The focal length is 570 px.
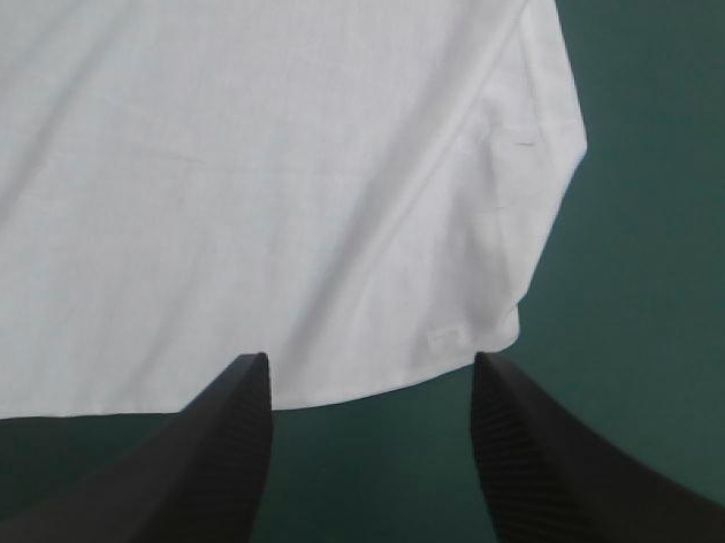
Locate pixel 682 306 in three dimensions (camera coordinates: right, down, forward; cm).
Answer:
(17.6, 1.9, 31.7)

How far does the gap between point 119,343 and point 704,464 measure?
0.325 metres

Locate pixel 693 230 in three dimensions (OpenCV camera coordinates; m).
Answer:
(0.183, -0.023, 0.318)

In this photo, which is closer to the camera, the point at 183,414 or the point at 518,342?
the point at 183,414

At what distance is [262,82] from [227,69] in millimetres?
22

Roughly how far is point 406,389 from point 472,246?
0.286 feet

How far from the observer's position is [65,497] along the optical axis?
0.071m

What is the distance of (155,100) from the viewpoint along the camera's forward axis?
320 mm

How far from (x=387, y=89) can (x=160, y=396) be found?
0.212 m

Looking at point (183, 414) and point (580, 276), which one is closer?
point (183, 414)

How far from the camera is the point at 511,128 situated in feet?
1.048

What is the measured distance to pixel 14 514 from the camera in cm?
31.5

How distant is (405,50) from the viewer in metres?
0.320

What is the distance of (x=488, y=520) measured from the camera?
31.6cm

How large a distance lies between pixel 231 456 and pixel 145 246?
0.250 metres

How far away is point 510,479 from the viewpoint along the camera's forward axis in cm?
9.8

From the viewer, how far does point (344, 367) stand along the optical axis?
1.044ft

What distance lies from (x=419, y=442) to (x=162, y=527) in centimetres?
26.6

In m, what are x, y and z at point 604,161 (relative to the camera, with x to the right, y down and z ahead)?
(0.136, -0.062, 0.319)

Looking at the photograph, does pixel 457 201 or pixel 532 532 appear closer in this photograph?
pixel 532 532

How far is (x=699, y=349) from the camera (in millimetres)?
317
